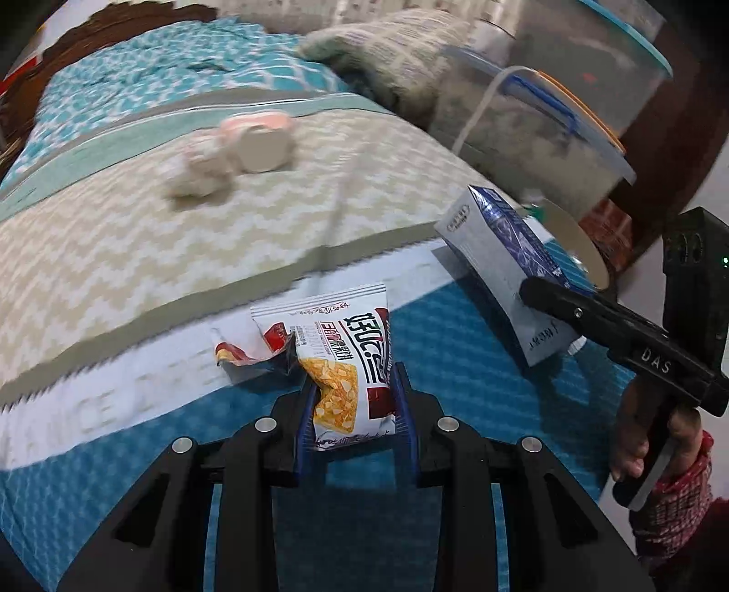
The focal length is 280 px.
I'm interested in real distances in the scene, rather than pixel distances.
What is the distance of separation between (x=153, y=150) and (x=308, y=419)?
35.9 cm

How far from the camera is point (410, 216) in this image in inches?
9.42

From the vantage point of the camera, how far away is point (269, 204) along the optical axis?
0.210 m

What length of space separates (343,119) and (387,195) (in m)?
0.198

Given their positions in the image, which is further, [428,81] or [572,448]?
[428,81]

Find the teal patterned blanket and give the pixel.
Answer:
(151, 78)

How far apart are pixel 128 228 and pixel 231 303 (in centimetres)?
13.0

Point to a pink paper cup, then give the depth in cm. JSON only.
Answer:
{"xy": [260, 139], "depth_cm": 21.2}

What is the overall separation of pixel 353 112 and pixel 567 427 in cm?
48.3

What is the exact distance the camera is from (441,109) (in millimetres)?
483

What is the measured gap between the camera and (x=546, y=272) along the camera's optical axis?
0.143m

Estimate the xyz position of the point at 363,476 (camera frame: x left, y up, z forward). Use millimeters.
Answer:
(-3, -82, 116)

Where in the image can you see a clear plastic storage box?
(547, 119)

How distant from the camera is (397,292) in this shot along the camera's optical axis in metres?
0.184

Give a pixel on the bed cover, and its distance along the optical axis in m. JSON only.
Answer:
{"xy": [456, 328], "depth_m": 0.178}

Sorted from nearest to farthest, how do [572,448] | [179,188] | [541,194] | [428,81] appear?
[572,448], [179,188], [541,194], [428,81]

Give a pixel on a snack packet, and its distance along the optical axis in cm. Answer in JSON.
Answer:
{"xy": [351, 360], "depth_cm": 10.7}

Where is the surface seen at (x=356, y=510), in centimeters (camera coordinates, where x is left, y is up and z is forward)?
(0.0, -9.6, 10.6)

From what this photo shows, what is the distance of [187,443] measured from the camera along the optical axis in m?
0.065

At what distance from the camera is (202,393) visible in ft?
0.391

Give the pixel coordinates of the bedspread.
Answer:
(114, 237)

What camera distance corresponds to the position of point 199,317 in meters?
0.141

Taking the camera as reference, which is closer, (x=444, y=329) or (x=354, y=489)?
(x=354, y=489)
